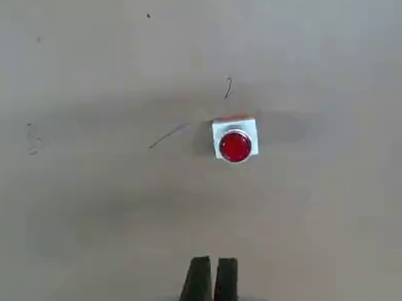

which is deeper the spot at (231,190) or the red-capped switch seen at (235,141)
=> the spot at (231,190)
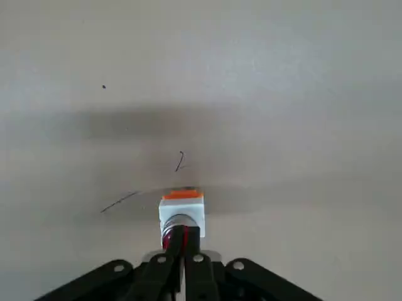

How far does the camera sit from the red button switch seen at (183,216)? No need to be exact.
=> 19 centimeters
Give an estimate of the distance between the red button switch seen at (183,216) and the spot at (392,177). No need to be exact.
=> 21 centimeters
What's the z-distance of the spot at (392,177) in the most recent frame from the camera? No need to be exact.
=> 24 centimeters
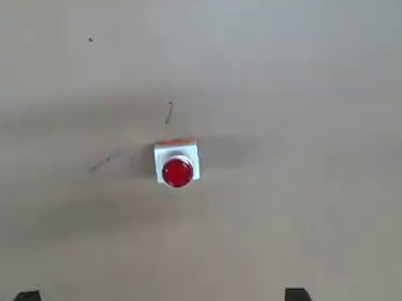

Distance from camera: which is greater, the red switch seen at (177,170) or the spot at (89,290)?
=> the spot at (89,290)
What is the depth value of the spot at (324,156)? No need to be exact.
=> 41 centimeters
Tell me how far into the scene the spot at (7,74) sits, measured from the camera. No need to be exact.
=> 38 centimeters
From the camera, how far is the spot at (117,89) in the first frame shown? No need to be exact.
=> 38 centimeters
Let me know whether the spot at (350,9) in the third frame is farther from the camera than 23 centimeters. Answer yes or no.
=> yes
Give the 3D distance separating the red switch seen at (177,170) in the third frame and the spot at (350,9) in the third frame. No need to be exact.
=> 22 centimeters
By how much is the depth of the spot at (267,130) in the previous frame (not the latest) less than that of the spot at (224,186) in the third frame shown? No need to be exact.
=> 18 centimeters
